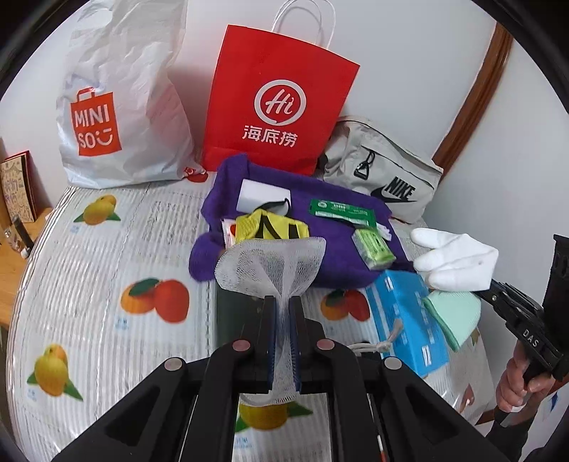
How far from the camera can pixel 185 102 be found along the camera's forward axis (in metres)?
0.333

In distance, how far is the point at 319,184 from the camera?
1.328 ft

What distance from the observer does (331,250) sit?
0.339m

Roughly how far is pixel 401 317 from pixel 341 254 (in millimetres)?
141

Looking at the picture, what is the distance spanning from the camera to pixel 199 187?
1.120ft

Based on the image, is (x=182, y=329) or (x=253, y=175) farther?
(x=253, y=175)

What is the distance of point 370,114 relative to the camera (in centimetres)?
44.8

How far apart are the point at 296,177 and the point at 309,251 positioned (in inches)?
11.27

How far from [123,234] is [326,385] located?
0.297 meters

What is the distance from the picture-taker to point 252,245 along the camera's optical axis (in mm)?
135

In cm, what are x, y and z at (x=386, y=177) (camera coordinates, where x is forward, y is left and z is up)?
(41.1, -22.5, 14.7)

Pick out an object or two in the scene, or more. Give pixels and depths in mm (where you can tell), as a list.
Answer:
- blue packet (405, 318): 232 mm
- purple fleece cloth (344, 252): 346 mm
- white mesh net (274, 267)
- fruit-print tablecloth (107, 249): 219 mm
- white box (263, 195): 323 mm
- mint-green cloth (452, 316): 161 mm

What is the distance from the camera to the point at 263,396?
8.7cm

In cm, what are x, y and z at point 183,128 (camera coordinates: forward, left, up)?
(28.8, 15.6, 19.0)

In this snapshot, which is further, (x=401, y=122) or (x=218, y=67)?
(x=401, y=122)

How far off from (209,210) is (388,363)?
0.848 ft

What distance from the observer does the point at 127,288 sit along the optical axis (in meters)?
0.203

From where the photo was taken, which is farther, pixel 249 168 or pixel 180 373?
pixel 249 168
